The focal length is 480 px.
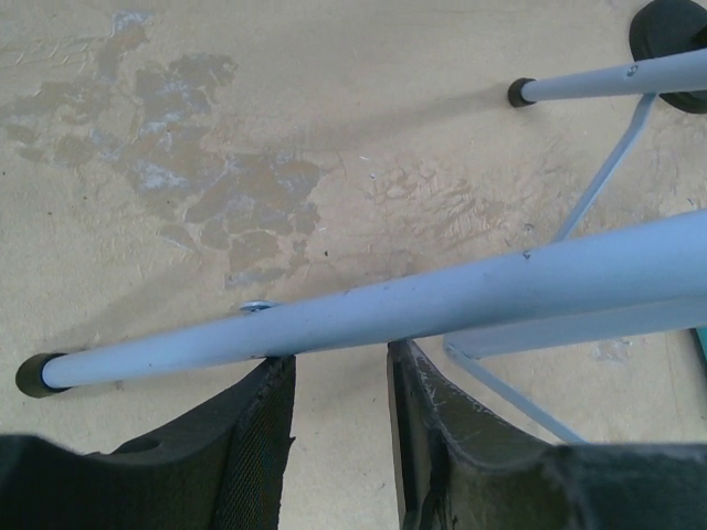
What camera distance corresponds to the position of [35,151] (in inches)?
9.89

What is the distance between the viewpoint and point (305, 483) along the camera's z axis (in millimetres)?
244

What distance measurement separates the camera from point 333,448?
25.2 centimetres

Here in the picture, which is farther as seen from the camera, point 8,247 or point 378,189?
point 378,189

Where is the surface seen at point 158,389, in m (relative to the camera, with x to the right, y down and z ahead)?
(-0.096, 0.062, 0.238)

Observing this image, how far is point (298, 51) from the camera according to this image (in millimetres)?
308

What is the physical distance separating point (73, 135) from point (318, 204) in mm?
136

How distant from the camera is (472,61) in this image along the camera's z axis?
34.6cm

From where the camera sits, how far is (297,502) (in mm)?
241

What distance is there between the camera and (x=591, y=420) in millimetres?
296

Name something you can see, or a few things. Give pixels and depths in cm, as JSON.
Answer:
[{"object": "tripod leg", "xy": [451, 297], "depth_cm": 10.2}]

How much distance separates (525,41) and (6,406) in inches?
15.96

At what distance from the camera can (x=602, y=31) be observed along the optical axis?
39.3cm

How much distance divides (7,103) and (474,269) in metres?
0.27

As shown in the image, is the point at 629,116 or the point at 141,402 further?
the point at 629,116

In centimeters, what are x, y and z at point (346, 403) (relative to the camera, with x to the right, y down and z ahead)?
(-0.4, 7.6, 25.9)

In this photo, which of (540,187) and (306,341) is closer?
(306,341)

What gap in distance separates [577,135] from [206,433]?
36.2 centimetres
